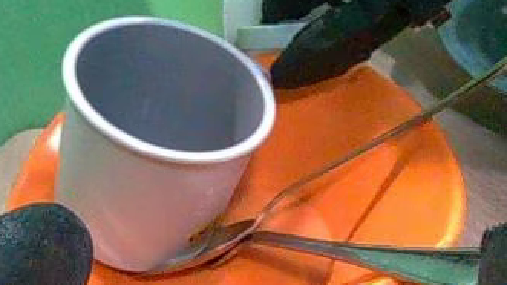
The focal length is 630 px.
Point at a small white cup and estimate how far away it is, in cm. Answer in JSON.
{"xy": [169, 109], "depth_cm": 28.1}
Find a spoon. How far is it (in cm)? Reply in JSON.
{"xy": [219, 239], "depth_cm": 27.0}
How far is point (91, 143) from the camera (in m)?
0.216
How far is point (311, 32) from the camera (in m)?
0.282
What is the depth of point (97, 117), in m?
0.210
